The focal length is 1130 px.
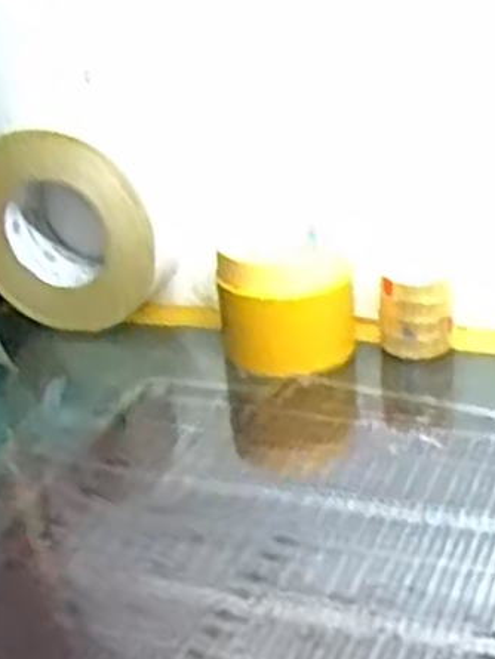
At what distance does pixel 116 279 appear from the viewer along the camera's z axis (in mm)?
776

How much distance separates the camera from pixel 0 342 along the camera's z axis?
83.8cm

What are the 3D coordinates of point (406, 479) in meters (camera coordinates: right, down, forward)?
(0.110, 0.103, 0.770)

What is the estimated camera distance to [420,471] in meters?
0.769

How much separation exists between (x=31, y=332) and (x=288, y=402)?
0.752ft

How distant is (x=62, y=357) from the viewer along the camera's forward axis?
33.96 inches

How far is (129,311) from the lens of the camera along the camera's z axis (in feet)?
2.579

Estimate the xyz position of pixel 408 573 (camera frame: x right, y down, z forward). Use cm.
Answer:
(7.5, 11.4, 51.8)

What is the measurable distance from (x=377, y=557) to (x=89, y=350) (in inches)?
15.69

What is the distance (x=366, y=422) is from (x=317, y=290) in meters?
0.104

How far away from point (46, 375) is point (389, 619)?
442 millimetres

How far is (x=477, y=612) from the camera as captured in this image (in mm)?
492

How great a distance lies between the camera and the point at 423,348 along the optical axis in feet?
2.420

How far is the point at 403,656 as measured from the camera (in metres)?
0.465

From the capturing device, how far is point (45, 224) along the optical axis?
837 mm

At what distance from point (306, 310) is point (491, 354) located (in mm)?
133

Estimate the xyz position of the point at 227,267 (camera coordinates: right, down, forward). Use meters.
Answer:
(-0.013, -0.039, 0.737)
